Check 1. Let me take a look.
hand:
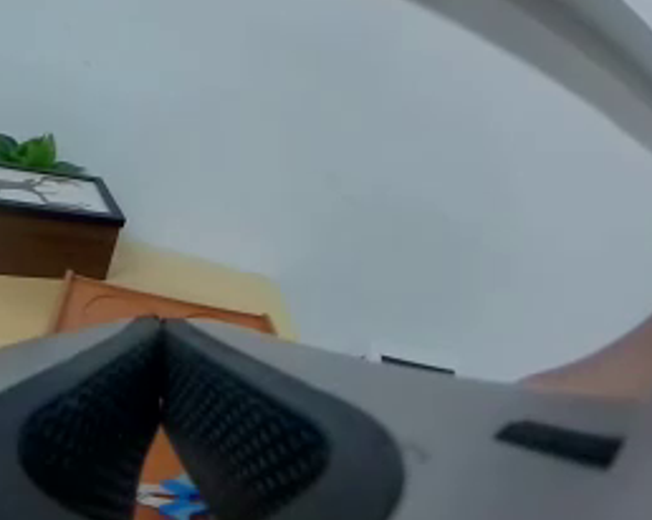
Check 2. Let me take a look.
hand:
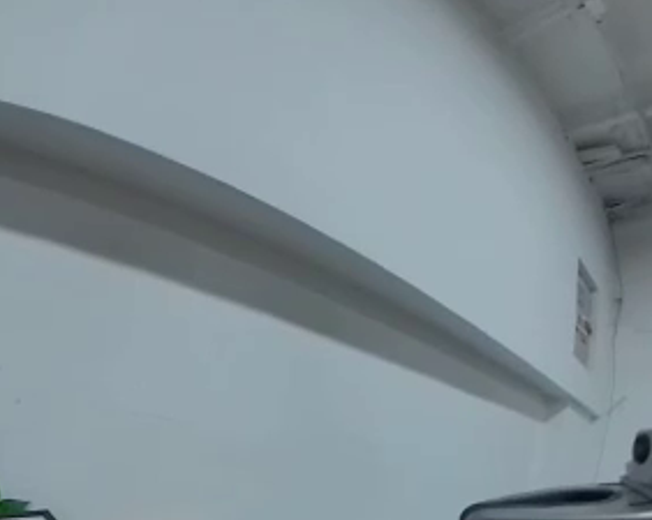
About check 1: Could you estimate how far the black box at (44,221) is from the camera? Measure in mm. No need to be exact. About 392 millimetres from the camera.
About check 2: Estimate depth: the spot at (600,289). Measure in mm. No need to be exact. Depth: 2177 millimetres.
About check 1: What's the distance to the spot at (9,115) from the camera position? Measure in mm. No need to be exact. Estimated at 479 millimetres.
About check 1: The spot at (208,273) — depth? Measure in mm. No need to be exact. 695 millimetres.
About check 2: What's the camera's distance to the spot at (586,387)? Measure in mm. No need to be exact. I'd say 1745 millimetres.
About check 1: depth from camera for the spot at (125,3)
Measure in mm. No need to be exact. About 467 millimetres from the camera.
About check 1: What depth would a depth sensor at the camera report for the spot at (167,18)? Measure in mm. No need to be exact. The camera is 505 millimetres from the spot at (167,18).
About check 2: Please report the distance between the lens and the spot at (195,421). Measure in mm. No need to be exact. Depth: 645 millimetres.
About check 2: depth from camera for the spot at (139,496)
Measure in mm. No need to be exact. That's 537 millimetres.
